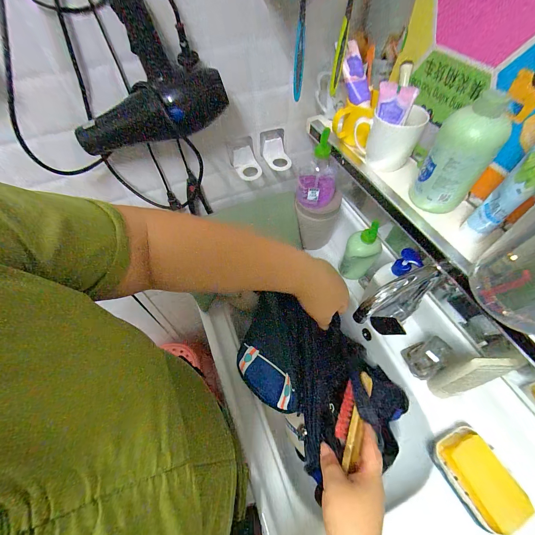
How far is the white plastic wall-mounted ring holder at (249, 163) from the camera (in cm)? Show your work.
Endpoints: (237, 147), (254, 180)
Real size ~ 8.0 cm
Apparent size = sqrt((254 - 237)**2 + (180 - 147)**2) = 37 px
Focal length ~ 260 px
Depth = focal length * real size / apparent size = 260 * 8.0 / 37 = 56.2 cm
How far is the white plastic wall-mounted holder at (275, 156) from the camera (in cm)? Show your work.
Endpoints: (267, 139), (282, 172)
Real size ~ 8.0 cm
Apparent size = sqrt((282 - 267)**2 + (172 - 139)**2) = 36 px
Depth = focal length * real size / apparent size = 260 * 8.0 / 36 = 57.8 cm
